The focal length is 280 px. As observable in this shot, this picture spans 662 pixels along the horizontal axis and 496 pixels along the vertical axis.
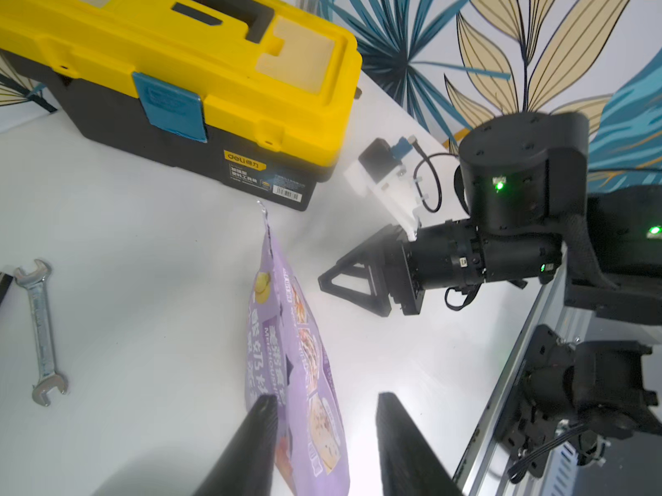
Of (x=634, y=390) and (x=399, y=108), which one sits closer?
(x=634, y=390)

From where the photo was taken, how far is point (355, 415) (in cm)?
34.7

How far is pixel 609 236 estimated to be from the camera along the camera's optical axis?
19.0 cm

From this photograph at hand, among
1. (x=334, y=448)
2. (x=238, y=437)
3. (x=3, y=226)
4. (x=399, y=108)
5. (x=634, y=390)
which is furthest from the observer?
(x=399, y=108)

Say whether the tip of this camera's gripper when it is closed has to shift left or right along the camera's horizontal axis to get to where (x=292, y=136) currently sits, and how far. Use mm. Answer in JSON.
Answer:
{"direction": "left", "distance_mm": 38}

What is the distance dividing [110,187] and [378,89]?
0.52 metres

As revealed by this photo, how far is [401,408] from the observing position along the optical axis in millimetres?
85

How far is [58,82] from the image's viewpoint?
0.28 meters

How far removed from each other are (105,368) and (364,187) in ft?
1.08

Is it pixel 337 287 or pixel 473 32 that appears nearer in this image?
pixel 337 287

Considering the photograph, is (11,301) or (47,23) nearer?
(47,23)

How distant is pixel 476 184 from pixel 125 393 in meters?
0.38

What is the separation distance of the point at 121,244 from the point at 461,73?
0.62m

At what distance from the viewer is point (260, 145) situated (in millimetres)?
298

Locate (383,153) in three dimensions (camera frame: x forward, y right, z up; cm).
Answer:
(25.6, 4.8, 8.2)

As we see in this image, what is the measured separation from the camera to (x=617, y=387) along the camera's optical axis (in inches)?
11.47

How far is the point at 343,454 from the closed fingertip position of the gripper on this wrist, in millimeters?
141

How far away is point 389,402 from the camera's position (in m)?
0.09

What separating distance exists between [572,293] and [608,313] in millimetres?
24

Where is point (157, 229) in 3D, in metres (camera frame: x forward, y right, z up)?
(0.367, -0.233, 0.024)

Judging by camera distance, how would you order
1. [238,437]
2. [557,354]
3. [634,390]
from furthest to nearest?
[557,354] > [634,390] > [238,437]

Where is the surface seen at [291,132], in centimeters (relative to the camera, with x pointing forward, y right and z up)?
(28.5, -4.1, 11.2)

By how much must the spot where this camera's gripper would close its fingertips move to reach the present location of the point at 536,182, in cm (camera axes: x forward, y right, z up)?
(8.1, 13.0, 8.8)

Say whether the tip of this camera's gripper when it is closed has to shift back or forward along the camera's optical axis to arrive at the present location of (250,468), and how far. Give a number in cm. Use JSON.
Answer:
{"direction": "back", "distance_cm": 3.1}

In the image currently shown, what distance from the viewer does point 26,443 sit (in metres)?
0.26

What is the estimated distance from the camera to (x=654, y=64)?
1.228ft

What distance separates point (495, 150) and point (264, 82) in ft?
0.70
